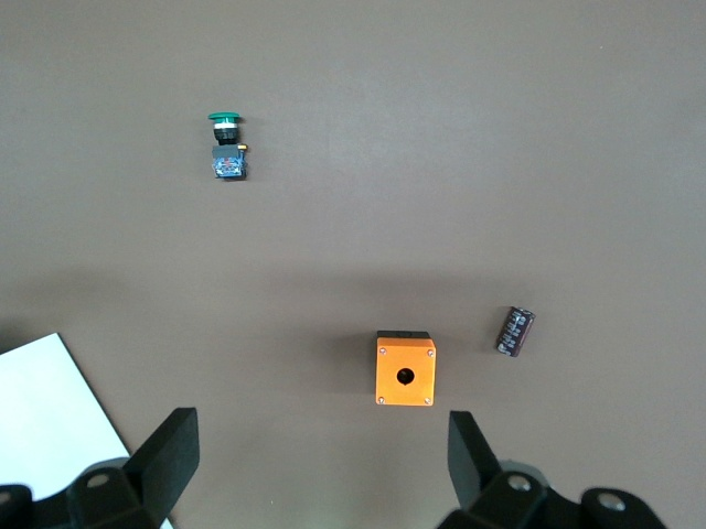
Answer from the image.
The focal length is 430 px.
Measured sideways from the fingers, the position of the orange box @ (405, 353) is 7.5cm to the right.
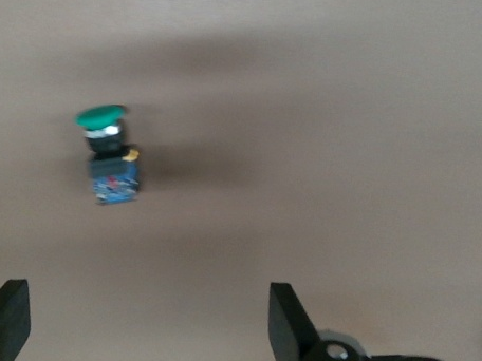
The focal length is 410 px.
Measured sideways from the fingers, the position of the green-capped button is 5.0cm to the left.
